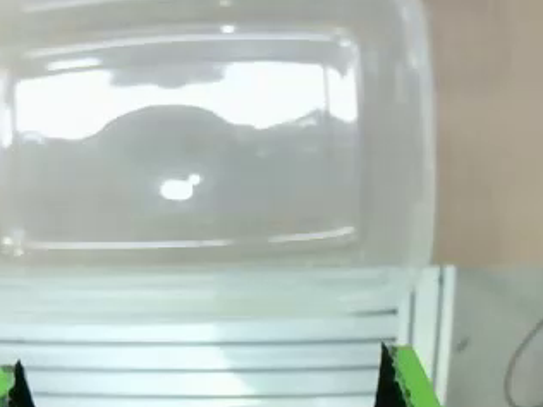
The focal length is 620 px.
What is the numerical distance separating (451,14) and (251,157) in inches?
7.40

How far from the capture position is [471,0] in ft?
1.475

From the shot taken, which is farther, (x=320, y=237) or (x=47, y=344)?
(x=47, y=344)

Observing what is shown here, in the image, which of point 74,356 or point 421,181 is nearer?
point 421,181

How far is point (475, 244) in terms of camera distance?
1.558ft

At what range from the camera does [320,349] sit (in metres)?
0.626

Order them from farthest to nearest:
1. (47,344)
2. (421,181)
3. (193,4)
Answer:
(47,344)
(193,4)
(421,181)

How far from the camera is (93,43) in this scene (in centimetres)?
43.6

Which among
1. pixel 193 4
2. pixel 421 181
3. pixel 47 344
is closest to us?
pixel 421 181

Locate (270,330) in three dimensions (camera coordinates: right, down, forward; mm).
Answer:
(0, 127, 619)

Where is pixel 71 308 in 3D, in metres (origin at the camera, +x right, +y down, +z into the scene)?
(-0.129, 0.068, 0.388)

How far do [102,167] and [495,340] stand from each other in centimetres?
121.1

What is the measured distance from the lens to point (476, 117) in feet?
1.516

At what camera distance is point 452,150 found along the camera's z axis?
18.27 inches

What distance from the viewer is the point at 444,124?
0.461m

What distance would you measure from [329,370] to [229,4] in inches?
15.10

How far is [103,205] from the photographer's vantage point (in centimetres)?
45.2

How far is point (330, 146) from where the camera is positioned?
45.7cm

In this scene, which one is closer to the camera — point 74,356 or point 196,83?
point 196,83

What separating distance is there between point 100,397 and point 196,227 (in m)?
0.278

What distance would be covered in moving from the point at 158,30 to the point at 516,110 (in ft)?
0.917

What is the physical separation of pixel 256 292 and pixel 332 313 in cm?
6.0

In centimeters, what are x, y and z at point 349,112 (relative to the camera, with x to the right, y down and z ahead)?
(5.8, -6.7, 45.5)
